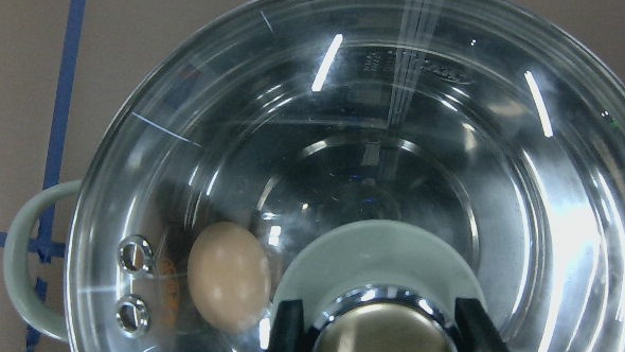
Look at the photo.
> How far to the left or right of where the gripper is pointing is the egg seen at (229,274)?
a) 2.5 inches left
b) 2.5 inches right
a) 2.5 inches left
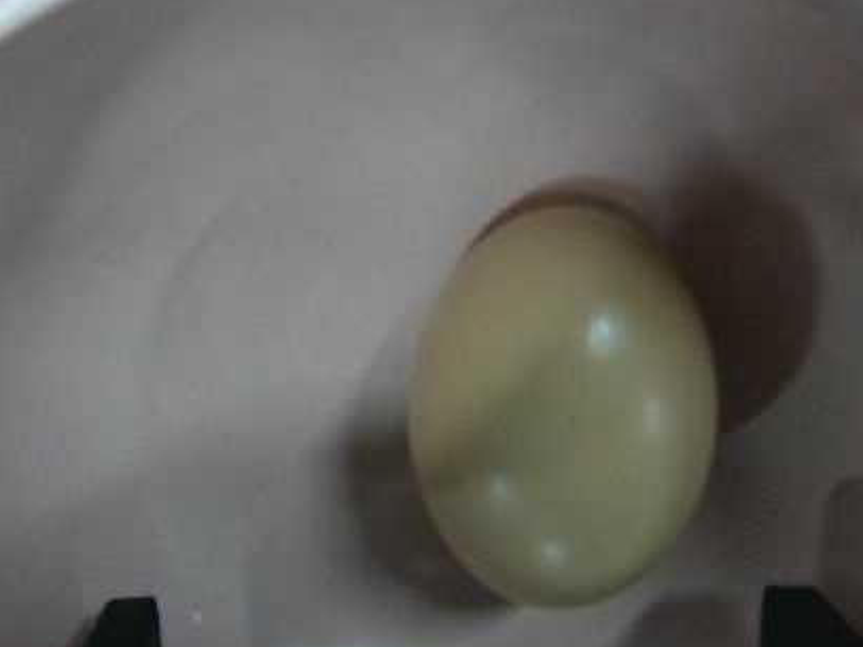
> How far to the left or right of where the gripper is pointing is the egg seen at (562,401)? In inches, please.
0.5 inches right
